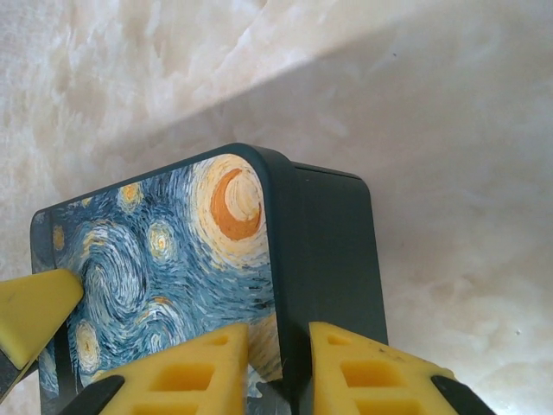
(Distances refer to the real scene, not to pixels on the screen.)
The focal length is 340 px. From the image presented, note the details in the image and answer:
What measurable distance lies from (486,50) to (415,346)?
4.63 inches

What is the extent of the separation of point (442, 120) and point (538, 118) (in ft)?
0.10

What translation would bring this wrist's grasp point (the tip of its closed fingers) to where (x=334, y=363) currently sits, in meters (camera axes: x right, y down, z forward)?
(0.011, -0.004, -0.025)

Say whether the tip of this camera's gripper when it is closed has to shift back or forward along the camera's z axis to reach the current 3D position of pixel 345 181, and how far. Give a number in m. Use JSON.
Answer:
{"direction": "forward", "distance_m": 0.040}

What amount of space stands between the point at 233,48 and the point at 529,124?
15.3cm

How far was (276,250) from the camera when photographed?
0.09m

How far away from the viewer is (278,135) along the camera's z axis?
0.588ft

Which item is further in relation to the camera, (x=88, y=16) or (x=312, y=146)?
(x=88, y=16)

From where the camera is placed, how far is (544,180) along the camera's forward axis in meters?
0.11

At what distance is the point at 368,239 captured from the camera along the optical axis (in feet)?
0.47

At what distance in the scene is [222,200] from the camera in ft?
0.32

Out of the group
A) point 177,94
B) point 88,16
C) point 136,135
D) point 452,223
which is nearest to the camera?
point 452,223

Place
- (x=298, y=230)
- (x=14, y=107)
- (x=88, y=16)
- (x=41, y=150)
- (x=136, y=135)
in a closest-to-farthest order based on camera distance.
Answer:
(x=298, y=230), (x=136, y=135), (x=88, y=16), (x=41, y=150), (x=14, y=107)

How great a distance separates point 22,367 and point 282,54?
177mm

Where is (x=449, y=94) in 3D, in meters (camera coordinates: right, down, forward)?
(0.067, -0.045, 0.131)

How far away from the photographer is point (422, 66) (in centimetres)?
13.6

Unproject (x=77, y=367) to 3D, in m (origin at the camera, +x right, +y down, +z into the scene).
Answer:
(-0.094, 0.074, 0.158)

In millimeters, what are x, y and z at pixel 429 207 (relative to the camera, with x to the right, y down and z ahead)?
(61, -1, 135)

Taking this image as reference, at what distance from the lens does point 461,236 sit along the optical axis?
129mm

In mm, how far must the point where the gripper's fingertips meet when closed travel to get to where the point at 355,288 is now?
44

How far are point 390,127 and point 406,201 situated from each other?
0.03 metres

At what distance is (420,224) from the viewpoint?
13.8 cm

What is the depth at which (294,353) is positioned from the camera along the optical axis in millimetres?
87

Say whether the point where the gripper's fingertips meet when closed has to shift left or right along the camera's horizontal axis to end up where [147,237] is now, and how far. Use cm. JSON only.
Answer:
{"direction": "left", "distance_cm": 4.7}

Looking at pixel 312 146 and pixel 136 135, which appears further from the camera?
pixel 136 135
